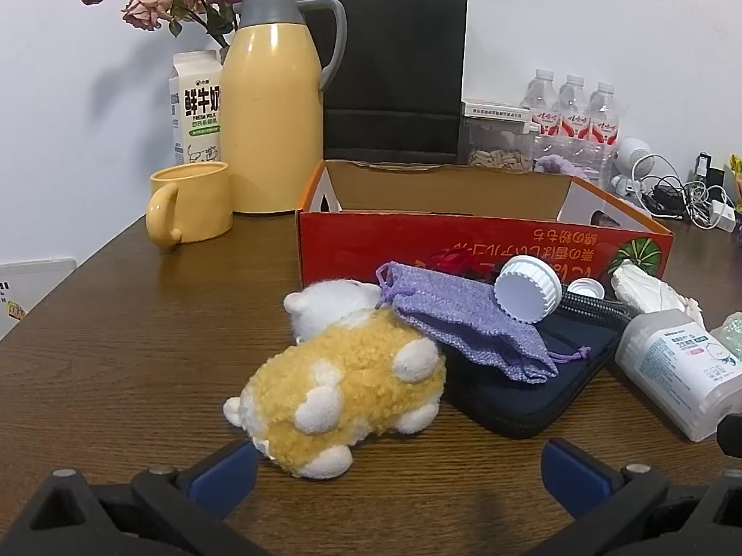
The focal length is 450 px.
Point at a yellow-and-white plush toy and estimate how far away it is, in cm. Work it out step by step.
Pixel: (358, 375)
Edges: (266, 456), (397, 318)
Span in the image = √((397 − 266)² + (456 − 318)²) = 190 px
True span ≈ 8.8 cm
Distance = focal length × true span ÷ span in the image = 450 × 8.8 ÷ 190 = 20.8 cm
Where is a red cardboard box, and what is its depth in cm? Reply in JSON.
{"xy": [461, 220], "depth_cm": 32.8}
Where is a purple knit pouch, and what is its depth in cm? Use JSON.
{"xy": [454, 309], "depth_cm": 21.6}
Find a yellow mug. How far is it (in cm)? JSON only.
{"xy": [188, 207], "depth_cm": 43.9}
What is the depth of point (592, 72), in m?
0.688
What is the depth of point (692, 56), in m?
0.649
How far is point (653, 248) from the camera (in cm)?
35.2
